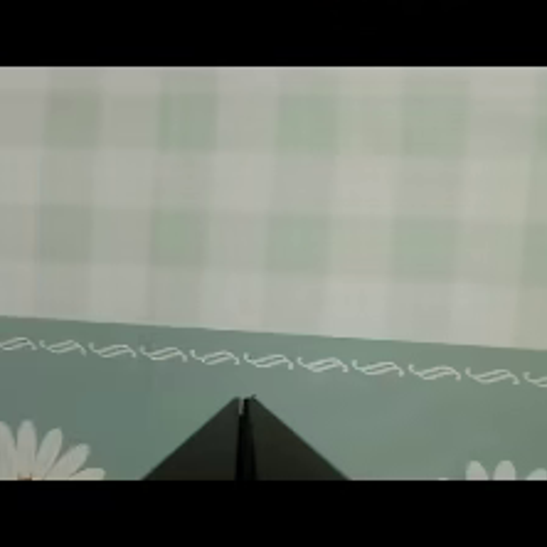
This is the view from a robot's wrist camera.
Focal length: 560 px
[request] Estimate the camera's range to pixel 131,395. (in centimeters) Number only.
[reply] 38.7
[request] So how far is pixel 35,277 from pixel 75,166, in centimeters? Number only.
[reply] 8.3
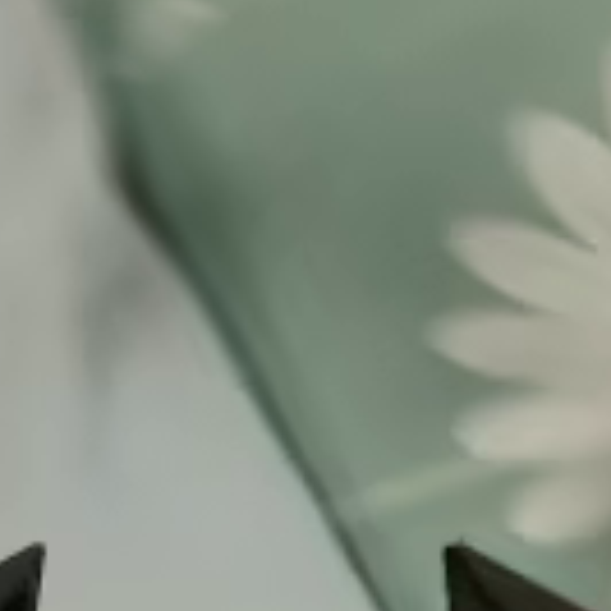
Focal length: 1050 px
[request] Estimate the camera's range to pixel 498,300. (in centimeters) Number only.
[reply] 21.3
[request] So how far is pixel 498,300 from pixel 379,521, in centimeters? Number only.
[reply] 6.5
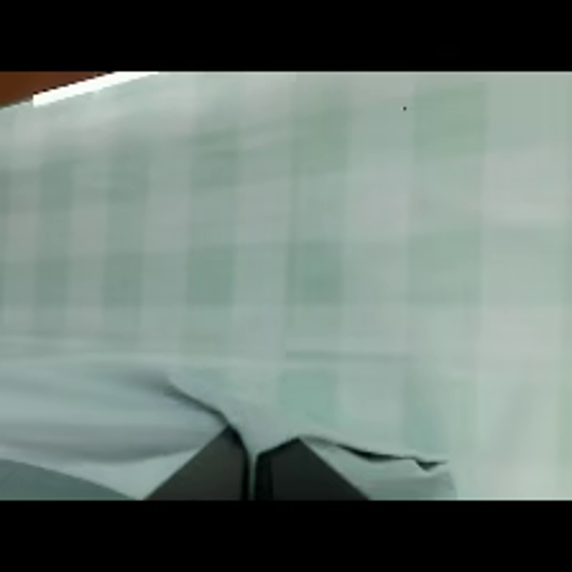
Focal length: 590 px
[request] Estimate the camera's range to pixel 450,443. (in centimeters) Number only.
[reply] 32.9
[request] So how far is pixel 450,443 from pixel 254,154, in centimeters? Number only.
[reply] 23.0
